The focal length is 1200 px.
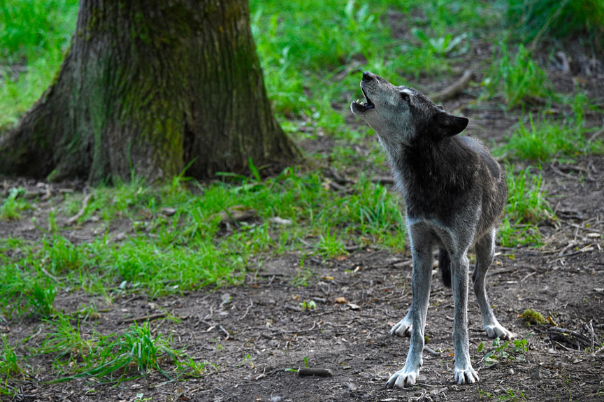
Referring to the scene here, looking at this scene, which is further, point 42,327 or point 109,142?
point 109,142

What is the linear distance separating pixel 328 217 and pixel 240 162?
196 cm

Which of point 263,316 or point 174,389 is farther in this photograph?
point 263,316

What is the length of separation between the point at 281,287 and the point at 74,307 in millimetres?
1758

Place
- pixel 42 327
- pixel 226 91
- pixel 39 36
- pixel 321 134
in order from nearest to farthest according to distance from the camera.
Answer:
pixel 42 327, pixel 226 91, pixel 321 134, pixel 39 36

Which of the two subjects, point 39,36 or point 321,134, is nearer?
point 321,134

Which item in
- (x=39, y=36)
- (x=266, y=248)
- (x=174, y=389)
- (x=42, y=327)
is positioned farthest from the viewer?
(x=39, y=36)

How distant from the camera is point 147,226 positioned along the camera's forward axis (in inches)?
476

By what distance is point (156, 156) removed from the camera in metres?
12.9

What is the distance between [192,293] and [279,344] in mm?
1681

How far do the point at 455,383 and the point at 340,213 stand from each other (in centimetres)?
526

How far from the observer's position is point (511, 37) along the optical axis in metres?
20.1

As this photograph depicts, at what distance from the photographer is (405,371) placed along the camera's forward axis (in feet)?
23.8

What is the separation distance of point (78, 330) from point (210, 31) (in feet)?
16.0

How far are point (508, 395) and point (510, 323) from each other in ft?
6.83

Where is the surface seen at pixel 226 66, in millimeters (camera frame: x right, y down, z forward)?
(-828, -1486, 13234)

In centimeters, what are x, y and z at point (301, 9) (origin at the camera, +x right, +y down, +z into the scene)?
(-1, -367, 2300)

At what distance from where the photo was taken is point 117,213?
12.6 meters

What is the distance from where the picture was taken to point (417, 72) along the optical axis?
1889cm

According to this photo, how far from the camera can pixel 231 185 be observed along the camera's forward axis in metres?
13.2

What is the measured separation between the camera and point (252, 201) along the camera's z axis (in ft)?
41.2

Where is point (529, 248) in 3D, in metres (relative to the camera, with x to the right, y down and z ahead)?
(2.05, 0.43, 10.81)

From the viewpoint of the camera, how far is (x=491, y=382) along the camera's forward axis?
23.1 feet
